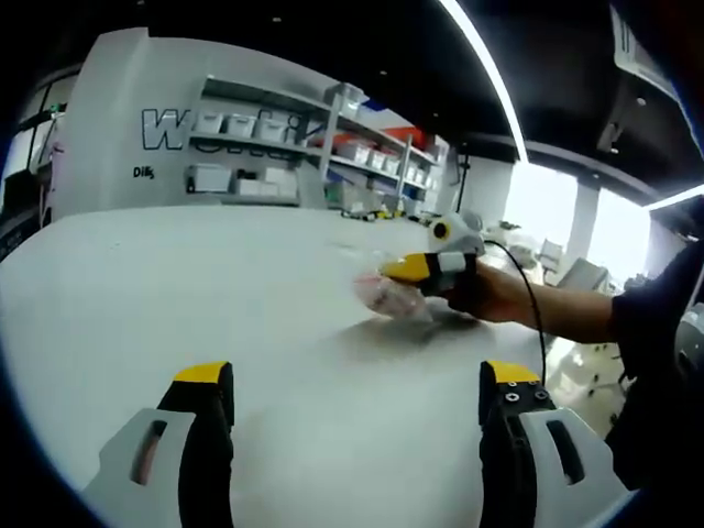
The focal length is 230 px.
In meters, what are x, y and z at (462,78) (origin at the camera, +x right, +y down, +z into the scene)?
(1.504, -2.635, 2.256)

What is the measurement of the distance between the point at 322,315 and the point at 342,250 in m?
0.298

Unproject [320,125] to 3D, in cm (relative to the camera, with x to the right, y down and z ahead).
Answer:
(-47.1, -182.3, 266.0)

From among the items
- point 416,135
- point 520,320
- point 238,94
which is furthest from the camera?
point 416,135

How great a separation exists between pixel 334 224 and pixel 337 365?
72.8 centimetres

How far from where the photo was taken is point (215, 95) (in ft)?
5.348

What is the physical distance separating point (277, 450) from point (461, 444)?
122 millimetres

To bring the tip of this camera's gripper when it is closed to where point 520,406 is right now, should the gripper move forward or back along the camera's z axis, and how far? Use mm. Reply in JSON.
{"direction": "back", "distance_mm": 64}

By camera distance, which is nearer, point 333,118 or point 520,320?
point 520,320

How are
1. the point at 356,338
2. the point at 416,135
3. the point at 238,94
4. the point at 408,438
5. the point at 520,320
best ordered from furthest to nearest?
1. the point at 416,135
2. the point at 238,94
3. the point at 520,320
4. the point at 356,338
5. the point at 408,438

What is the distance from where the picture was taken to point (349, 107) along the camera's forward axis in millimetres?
2334

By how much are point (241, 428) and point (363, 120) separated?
3227 mm

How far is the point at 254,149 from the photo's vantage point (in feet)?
7.193

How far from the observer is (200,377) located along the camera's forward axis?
0.076 metres

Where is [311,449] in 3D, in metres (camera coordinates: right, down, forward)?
(-0.027, 0.110, 0.105)

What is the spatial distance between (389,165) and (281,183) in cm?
171.5

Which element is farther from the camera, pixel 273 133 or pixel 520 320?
pixel 273 133

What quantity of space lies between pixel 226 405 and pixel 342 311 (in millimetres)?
207

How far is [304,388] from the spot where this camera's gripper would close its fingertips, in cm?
6.2

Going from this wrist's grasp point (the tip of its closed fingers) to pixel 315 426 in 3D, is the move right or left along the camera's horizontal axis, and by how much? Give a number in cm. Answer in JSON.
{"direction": "left", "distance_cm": 2.4}

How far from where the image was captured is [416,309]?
23.8 centimetres

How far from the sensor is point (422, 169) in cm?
416.6

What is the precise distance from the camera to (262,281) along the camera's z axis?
309 mm

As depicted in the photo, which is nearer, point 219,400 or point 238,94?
point 219,400

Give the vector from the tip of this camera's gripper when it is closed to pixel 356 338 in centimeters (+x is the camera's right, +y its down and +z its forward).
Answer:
(0.3, 2.4, 10.5)

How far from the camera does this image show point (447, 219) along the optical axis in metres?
0.319

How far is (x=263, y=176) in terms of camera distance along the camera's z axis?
2186 mm
